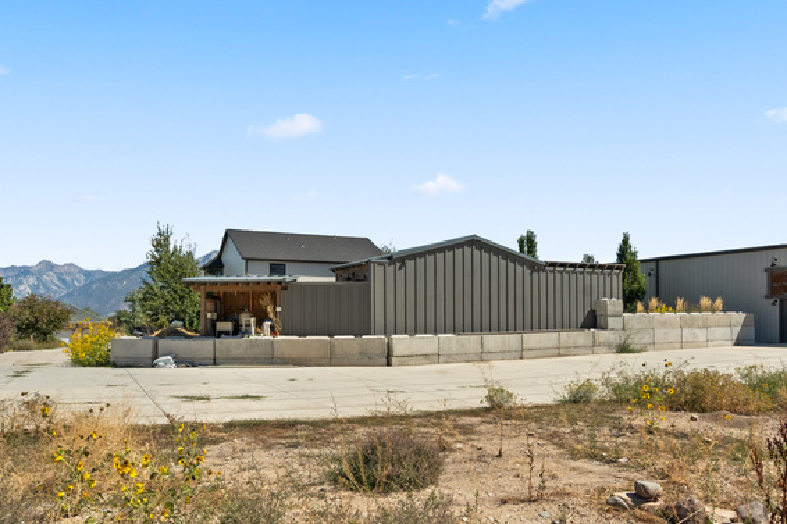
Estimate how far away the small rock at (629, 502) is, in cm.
437.2
